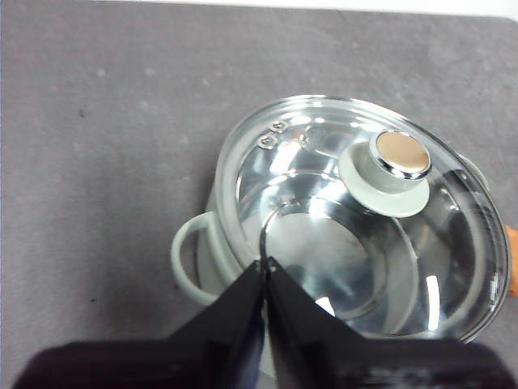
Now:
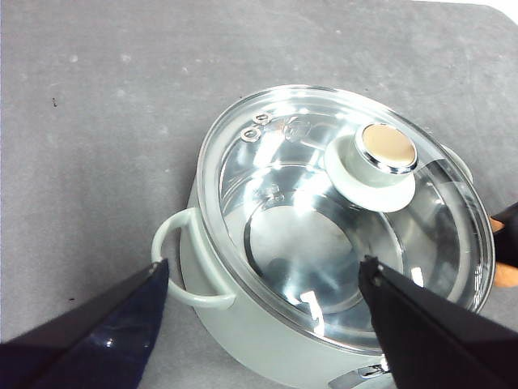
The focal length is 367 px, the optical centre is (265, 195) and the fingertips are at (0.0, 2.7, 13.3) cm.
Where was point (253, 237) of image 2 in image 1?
[269, 244]
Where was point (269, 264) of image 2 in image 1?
[284, 270]
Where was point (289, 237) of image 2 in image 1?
[304, 244]
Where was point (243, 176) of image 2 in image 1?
[259, 183]
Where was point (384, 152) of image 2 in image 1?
[398, 158]
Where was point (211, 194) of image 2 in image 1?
[229, 198]
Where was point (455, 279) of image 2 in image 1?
[470, 286]
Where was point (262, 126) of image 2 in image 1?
[279, 134]
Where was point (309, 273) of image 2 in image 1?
[323, 279]
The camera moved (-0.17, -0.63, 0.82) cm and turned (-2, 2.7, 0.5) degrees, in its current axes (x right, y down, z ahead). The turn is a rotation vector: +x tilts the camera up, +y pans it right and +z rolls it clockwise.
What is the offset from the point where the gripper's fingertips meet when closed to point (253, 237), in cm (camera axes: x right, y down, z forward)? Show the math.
In image 1: (269, 244)
Lens distortion: small
With the camera's turn undone = (269, 244) rotated by (2, -2.7, -0.5) degrees = (252, 231)
Shift in y = 231 − 237 = -6 px, too small to triangulate
Depth ≈ 37.7 cm
Right of the camera = (x − centre x) × depth / focal length = (253 − 265) × 37.7 / 367 = -1.2 cm
Down from the camera = (y − centre y) × depth / focal length = (237 − 195) × 37.7 / 367 = 4.3 cm
Offset = (right, down, depth) − fingertips = (-1.2, 4.3, 37.7) − (0.0, 2.7, 13.3) = (-1.2, 1.6, 24.4) cm
Would the fingertips close on that exact spot? no
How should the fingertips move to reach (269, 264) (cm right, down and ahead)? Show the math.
In image 1: (284, 270)
Lens distortion: small
With the camera's turn undone = (284, 270) rotated by (2, -2.7, -0.5) degrees = (267, 257)
Shift in y = 257 − 264 = -7 px, too small to triangulate
Depth ≈ 36.8 cm
Right of the camera = (x − centre x) × depth / focal length = (269 − 265) × 36.8 / 367 = 0.4 cm
Down from the camera = (y − centre y) × depth / focal length = (264 − 195) × 36.8 / 367 = 6.9 cm
Offset = (right, down, depth) − fingertips = (0.4, 6.9, 36.8) − (0.0, 2.7, 13.3) = (0.4, 4.2, 23.5) cm
Would the fingertips close on that exact spot? no
